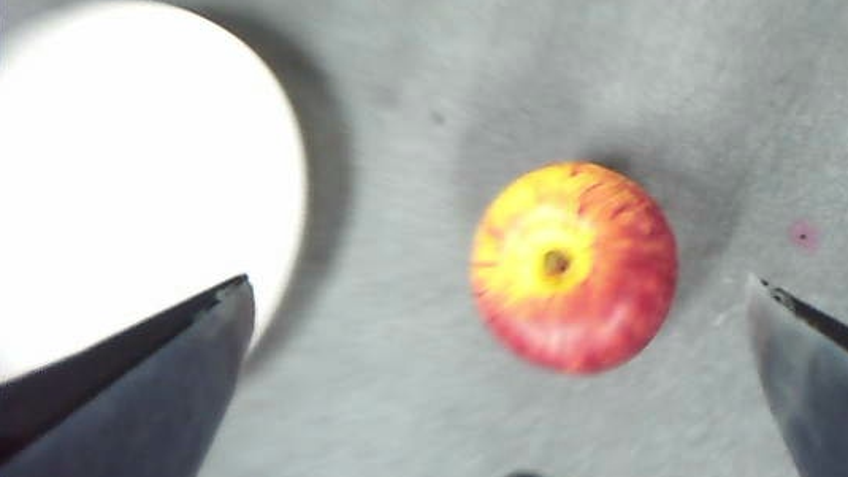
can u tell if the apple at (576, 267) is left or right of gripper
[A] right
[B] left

A

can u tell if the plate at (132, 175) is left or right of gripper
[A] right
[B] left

B

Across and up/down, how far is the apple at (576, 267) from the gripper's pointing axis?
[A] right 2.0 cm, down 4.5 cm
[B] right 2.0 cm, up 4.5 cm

A

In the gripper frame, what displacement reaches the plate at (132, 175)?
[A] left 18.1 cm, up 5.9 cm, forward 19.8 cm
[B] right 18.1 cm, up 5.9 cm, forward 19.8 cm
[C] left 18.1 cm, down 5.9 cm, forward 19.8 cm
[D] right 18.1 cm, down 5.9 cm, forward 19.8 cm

C

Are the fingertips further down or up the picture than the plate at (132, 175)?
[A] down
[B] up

A

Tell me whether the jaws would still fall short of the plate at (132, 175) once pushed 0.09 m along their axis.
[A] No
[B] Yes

B

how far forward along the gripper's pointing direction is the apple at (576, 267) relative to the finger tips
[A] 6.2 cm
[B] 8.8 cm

B

